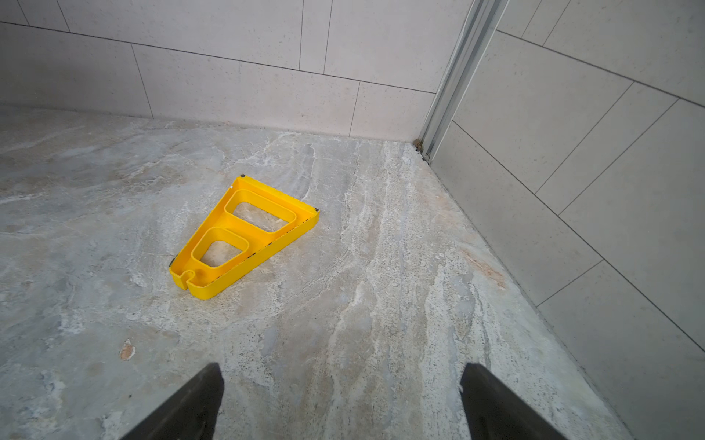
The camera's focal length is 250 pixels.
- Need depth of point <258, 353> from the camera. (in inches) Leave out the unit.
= 6.9
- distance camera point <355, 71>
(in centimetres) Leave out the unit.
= 39.7
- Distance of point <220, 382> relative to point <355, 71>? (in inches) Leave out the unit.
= 16.8
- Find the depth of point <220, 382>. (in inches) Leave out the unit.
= 3.5
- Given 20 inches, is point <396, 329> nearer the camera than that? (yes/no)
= Yes.
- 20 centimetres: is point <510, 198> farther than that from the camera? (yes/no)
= Yes.
